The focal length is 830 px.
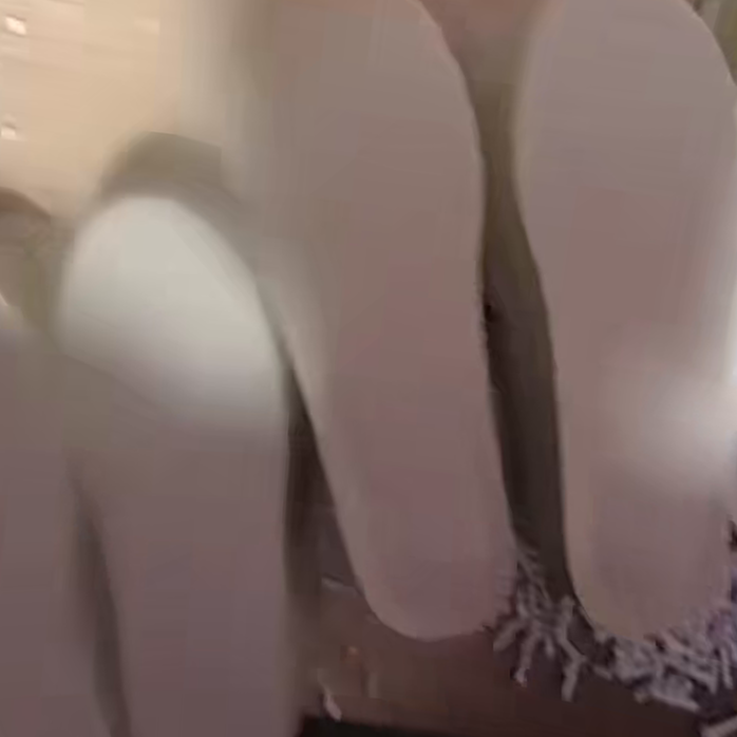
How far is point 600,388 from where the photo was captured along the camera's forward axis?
0.32 meters

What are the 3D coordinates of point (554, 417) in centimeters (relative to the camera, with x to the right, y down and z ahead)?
(7.3, 1.9, 32.1)

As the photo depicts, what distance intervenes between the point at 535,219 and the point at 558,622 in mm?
213

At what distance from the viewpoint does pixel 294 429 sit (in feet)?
1.14

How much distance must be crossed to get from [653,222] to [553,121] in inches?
2.17

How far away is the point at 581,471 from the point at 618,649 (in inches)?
5.74

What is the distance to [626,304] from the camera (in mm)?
317

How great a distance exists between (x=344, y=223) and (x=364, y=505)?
119 mm

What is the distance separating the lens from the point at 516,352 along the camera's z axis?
0.32m

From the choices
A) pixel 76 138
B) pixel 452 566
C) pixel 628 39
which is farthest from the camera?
pixel 76 138

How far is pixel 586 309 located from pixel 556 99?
0.08 metres

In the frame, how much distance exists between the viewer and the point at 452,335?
0.35 m

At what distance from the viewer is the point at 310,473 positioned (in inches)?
13.83

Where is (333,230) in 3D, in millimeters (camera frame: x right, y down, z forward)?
(-15, -57, 343)

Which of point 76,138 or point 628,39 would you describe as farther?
point 76,138

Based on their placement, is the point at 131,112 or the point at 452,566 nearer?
the point at 452,566

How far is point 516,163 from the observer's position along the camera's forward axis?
1.003 feet

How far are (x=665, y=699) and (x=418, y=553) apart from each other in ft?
0.57

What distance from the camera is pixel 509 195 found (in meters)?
0.31

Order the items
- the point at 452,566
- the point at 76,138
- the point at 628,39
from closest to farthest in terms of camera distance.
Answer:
the point at 628,39 → the point at 452,566 → the point at 76,138

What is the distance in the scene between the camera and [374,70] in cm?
32.7

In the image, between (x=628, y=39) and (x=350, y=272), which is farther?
(x=350, y=272)

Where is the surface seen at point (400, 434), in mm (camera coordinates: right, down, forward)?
(14, 28, 352)
